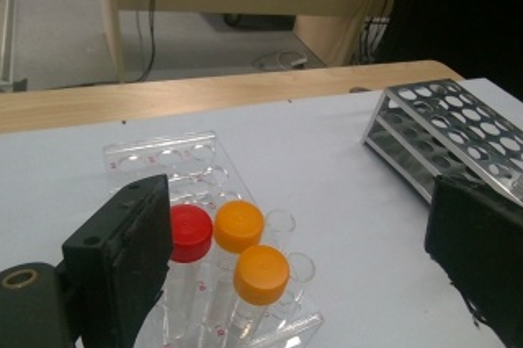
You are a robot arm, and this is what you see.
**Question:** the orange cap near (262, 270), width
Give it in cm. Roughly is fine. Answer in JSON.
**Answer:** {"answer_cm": 2}

